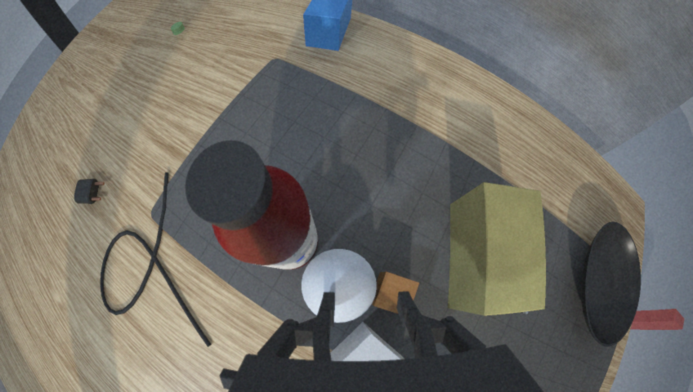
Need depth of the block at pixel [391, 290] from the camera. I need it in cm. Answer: 19.9 cm
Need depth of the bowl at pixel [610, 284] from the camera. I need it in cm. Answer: 22.9 cm
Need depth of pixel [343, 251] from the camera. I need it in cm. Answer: 19.5 cm
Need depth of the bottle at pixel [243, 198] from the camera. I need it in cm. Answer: 8.3 cm
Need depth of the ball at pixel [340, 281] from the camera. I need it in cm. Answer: 17.2 cm
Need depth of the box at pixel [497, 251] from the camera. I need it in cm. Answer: 17.3 cm
